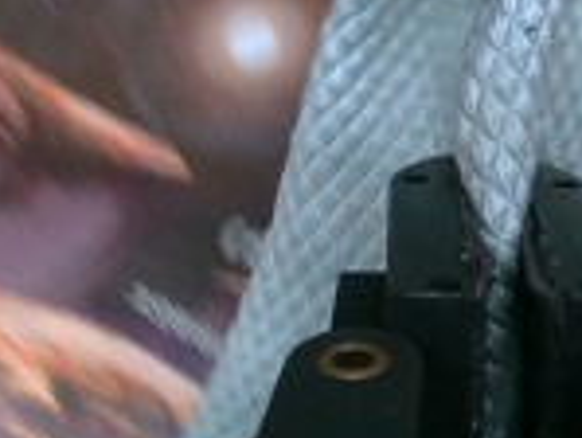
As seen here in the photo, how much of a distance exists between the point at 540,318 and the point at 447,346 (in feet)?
0.033

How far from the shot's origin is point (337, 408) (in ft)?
0.211

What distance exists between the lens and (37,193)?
161 mm

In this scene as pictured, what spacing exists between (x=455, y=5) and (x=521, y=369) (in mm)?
46

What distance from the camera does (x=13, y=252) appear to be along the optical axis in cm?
16.2

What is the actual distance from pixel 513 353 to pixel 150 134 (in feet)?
0.321

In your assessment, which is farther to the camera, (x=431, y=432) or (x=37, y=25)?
(x=37, y=25)

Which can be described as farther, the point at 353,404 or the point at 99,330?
the point at 99,330

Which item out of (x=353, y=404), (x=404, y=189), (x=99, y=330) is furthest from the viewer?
(x=99, y=330)

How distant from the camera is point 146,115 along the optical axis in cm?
16.5

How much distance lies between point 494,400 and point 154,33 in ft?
0.357

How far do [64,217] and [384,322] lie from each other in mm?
99

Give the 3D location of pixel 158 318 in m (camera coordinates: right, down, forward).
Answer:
(-0.023, 0.018, 0.156)

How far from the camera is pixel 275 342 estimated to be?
100 millimetres

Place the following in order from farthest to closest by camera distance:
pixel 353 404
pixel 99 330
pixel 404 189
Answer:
pixel 99 330, pixel 404 189, pixel 353 404

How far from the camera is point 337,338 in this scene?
7.2 centimetres

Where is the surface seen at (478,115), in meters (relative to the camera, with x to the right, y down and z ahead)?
(0.021, -0.012, 0.093)

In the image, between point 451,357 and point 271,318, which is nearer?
point 451,357

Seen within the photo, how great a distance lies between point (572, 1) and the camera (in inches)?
4.14

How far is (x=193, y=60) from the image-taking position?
16.6cm

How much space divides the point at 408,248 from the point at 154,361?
0.275 ft

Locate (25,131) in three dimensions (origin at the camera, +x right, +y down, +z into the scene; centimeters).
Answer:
(-4.8, -1.6, 16.3)

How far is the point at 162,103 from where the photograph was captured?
16.5cm
